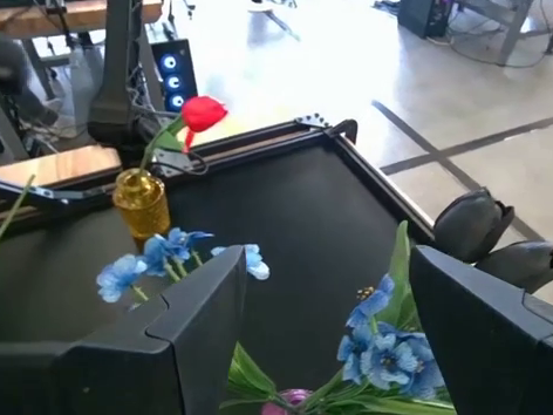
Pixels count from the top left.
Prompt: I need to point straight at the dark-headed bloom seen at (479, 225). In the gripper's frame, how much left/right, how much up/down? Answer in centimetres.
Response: 9.1cm right, 3.4cm down

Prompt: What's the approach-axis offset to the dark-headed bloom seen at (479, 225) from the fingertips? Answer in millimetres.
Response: 103mm

